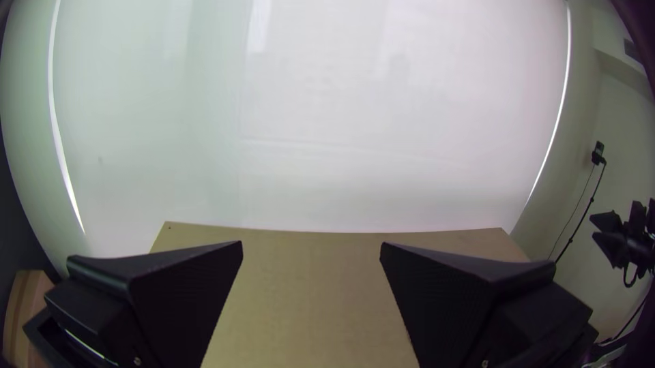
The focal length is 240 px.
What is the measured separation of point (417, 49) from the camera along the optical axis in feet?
1.437

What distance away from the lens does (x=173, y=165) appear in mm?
494

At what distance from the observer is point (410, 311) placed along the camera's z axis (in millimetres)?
75

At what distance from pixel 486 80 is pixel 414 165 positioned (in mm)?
348

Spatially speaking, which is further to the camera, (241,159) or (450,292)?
(241,159)

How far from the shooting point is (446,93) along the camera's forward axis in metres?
0.500

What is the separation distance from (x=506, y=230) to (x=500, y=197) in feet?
0.946

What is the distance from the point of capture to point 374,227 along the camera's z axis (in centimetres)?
66.9

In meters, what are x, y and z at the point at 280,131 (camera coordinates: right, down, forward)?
(-0.069, -0.119, 0.501)

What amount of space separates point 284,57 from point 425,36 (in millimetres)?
331

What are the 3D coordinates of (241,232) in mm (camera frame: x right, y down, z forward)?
(-178, 116, 567)

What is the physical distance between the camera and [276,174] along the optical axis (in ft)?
1.799

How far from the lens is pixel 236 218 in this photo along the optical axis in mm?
588

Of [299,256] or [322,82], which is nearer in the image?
[322,82]

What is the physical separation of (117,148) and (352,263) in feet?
2.172

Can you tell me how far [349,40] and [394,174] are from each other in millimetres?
351

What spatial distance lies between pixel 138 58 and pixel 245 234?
504 millimetres

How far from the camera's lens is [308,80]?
17.84 inches

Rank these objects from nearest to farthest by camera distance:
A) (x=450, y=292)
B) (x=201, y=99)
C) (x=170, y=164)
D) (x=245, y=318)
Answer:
1. (x=450, y=292)
2. (x=245, y=318)
3. (x=201, y=99)
4. (x=170, y=164)

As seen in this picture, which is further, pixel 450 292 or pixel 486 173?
pixel 486 173

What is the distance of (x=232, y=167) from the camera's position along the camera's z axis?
1.711 feet

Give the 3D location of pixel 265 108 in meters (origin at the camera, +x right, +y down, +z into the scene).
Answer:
(-0.100, -0.165, 0.470)

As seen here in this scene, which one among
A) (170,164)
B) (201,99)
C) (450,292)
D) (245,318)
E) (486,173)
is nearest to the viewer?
(450,292)
